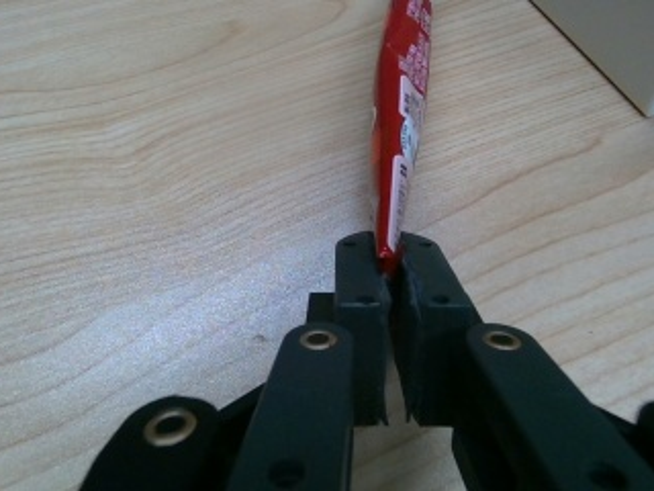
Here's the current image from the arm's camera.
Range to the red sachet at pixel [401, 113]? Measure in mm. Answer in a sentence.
As far as I can tell, the red sachet at pixel [401, 113] is 98 millimetres from the camera.

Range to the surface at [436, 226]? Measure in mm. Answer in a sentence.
As far as I can tell, the surface at [436, 226] is 125 millimetres from the camera.

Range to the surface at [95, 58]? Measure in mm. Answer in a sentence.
As far as I can tell, the surface at [95, 58] is 154 millimetres from the camera.

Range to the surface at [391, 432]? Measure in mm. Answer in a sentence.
As far as I can tell, the surface at [391, 432] is 100 millimetres from the camera.

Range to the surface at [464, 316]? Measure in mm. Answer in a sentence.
As far as I can tell, the surface at [464, 316] is 75 millimetres from the camera.

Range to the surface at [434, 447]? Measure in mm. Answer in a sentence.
As far as I can tell, the surface at [434, 447] is 99 millimetres from the camera.

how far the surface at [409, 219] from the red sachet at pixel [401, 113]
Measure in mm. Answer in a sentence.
From the surface at [409, 219] to the red sachet at pixel [401, 113] it is 36 millimetres.

